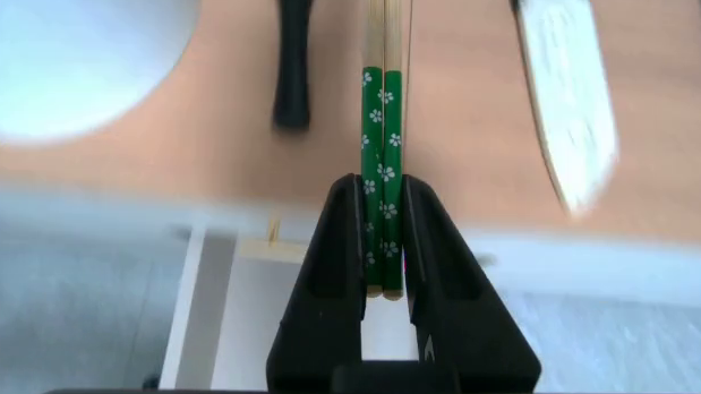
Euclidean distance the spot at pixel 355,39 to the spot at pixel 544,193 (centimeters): 14
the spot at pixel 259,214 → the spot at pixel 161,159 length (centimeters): 6
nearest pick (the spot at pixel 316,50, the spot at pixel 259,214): spot at pixel 259,214
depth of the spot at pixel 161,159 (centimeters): 19
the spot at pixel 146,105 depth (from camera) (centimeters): 20
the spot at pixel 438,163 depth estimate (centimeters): 19
